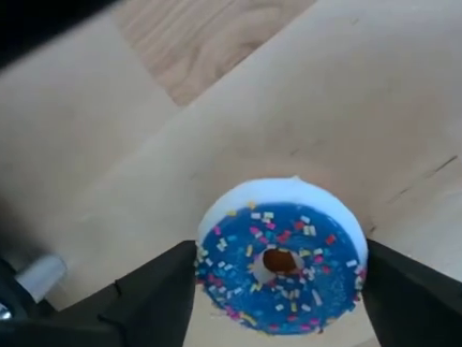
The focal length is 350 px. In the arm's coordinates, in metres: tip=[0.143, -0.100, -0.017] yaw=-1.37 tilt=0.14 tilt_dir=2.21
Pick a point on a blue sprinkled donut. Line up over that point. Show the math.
Blue sprinkled donut: at (281, 268)
Spot straight below the gripper: (280, 258)
Error right in the picture ≈ 0.001 m
Error up in the picture ≈ 0.001 m
Picture right, in the arm's axes = (cos(yaw), sin(yaw)) = (cos(-1.37), sin(-1.37)) = (0.199, -0.980)
Picture up, in the arm's axes = (-sin(yaw), cos(yaw)) = (0.980, 0.199)
Move = error right × picture right + error up × picture up = 0.001 × (0.199, -0.980) + 0.001 × (0.980, 0.199) = (0.001, -0.001) m
Target = tip + move = (0.143, -0.100) + (0.001, -0.001) = (0.144, -0.101) m
Distance to move = √(0.001² + (-0.001)²) = 0.001 m
Lined up before moving (within 0.02 m)? 0.001 < 0.02, so yes
